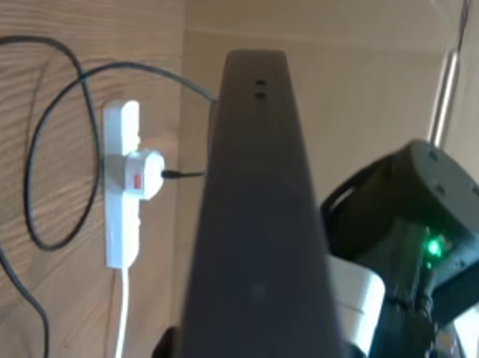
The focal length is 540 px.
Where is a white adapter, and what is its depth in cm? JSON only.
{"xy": [135, 164], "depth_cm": 61.3}
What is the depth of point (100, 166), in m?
0.61
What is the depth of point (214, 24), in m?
0.89
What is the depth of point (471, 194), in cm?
23.3
